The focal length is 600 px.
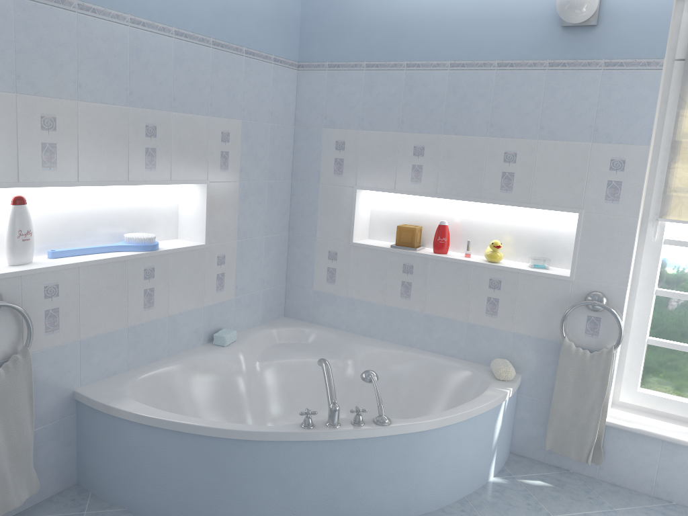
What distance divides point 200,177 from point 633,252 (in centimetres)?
216

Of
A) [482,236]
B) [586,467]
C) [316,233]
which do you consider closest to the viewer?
[586,467]

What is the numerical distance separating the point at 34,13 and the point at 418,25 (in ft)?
6.17

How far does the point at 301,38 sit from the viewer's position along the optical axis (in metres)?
3.58

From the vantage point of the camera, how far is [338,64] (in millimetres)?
3476

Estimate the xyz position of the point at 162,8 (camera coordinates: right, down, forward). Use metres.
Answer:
(-0.81, -1.12, 2.68)

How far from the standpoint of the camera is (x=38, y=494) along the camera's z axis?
2503 millimetres

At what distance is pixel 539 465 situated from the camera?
3.11m

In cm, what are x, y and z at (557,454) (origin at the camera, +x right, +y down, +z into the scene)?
(111, 103, 311)

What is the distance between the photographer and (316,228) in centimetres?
369

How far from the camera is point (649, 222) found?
293 cm

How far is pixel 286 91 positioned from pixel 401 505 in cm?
236

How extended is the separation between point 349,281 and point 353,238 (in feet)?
0.86

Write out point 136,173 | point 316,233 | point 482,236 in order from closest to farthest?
point 136,173, point 482,236, point 316,233

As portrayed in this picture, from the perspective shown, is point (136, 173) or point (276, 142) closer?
point (136, 173)

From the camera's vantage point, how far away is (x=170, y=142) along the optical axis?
2838 mm

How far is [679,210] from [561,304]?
70cm

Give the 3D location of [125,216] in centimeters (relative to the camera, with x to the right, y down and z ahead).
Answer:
(-107, -20, 291)

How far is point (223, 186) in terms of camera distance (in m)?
3.20

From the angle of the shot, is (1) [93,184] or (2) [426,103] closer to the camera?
(1) [93,184]

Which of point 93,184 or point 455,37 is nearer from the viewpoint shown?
point 93,184

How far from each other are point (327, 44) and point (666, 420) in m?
2.73

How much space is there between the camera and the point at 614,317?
2848mm
